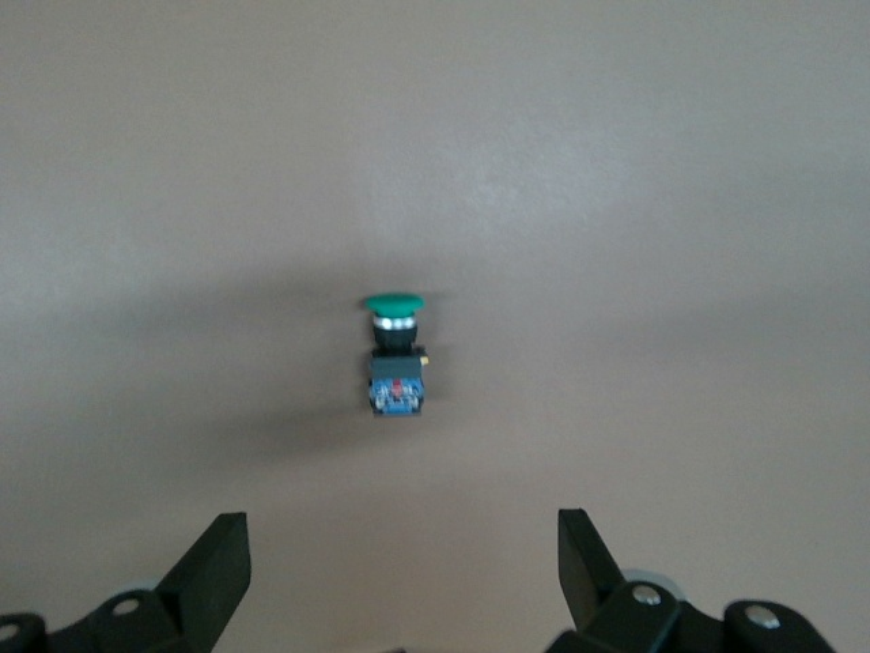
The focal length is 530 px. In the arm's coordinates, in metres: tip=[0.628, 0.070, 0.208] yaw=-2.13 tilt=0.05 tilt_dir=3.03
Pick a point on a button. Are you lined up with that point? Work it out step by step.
Button: pixel (396, 357)
Where the gripper would land: (413, 373)
Error right in the image ≈ -0.011 m
Error up in the image ≈ 0.011 m
Image right, in the arm's axes = (cos(yaw), sin(yaw)) = (cos(-2.13), sin(-2.13)) = (-0.531, -0.848)
Image up, in the arm's axes = (-sin(yaw), cos(yaw)) = (0.848, -0.531)
Move = error right · image right + error up · image up = -0.011 · (-0.531, -0.848) + 0.011 · (0.848, -0.531) = (0.015, 0.003) m
New position = tip + move = (0.628, 0.070) + (0.015, 0.003) = (0.643, 0.073) m
Length of the move = √(0.015² + 0.003²) = 0.015 m
Lined up (within 0.02 m)? 0.015 < 0.02, so yes
